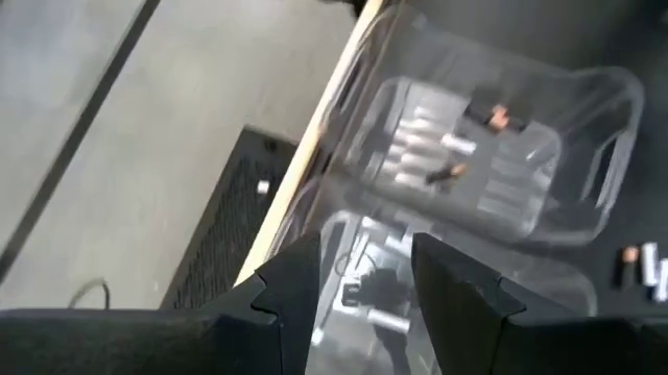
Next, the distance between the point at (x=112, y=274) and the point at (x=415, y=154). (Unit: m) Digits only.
1.3
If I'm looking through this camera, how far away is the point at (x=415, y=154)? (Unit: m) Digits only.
0.4
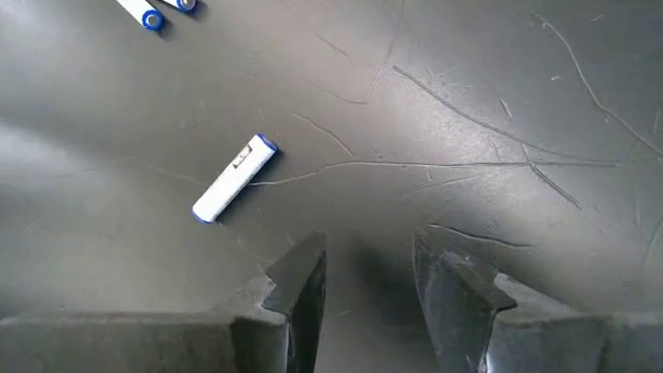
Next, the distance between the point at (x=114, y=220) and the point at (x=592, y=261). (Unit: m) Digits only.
0.2
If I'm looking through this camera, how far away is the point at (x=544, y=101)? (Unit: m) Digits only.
0.1
